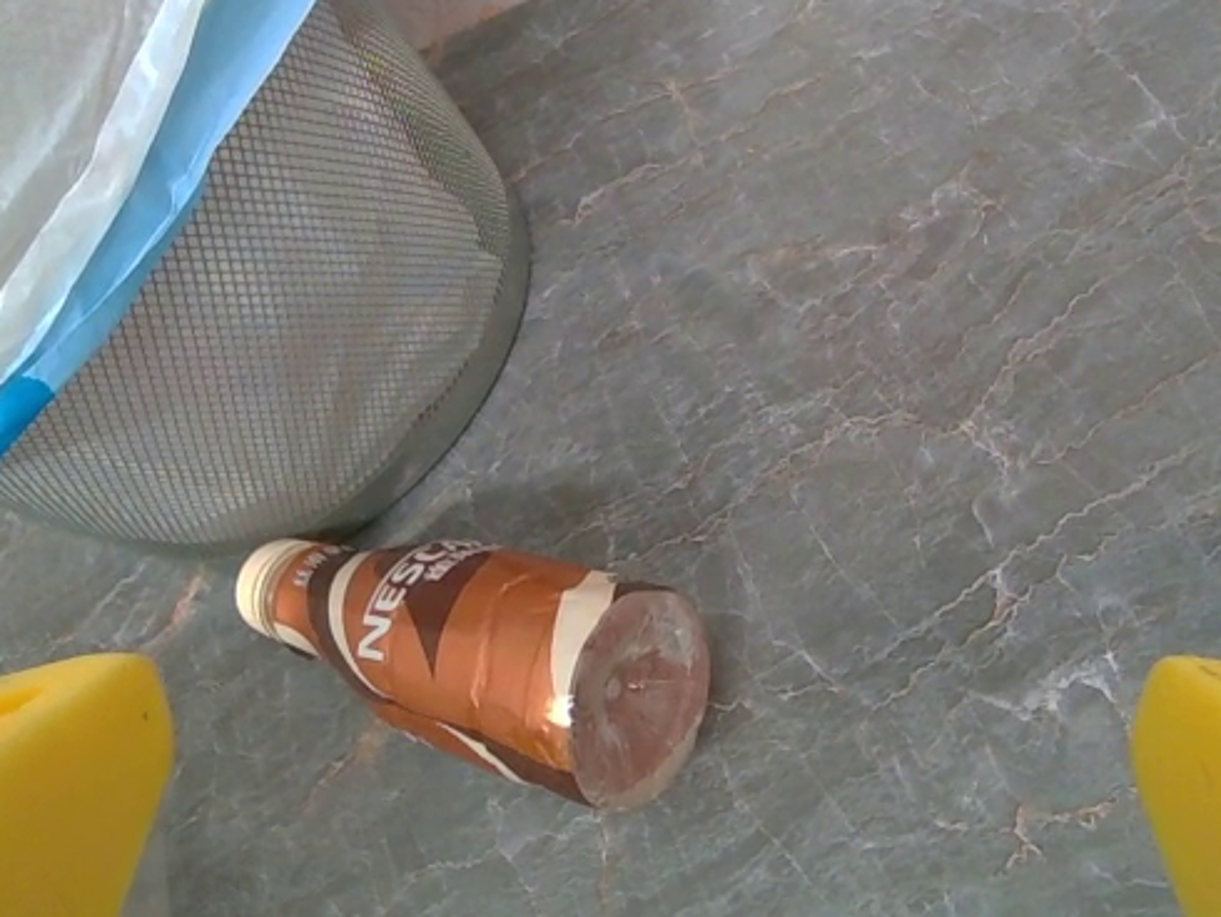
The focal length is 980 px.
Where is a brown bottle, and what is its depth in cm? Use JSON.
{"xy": [477, 661], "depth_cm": 23.0}
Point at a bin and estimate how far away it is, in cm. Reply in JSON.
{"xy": [265, 370], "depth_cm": 28.6}
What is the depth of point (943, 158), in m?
0.331
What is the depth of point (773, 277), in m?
0.334
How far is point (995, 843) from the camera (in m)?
0.223
